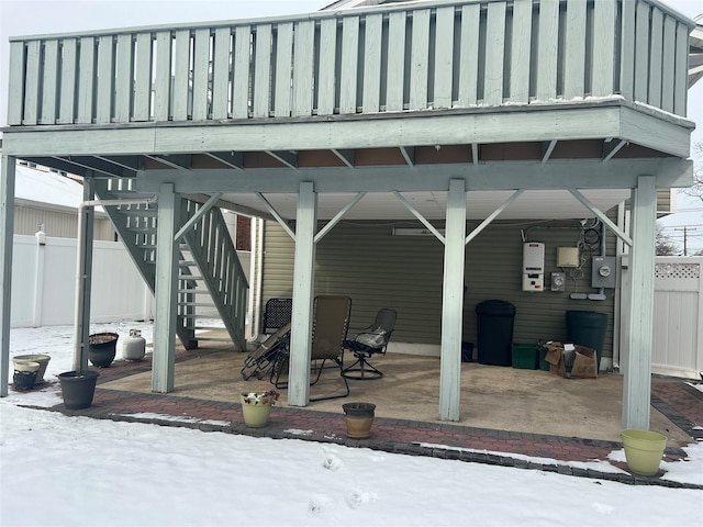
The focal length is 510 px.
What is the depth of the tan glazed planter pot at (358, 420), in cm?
407.8
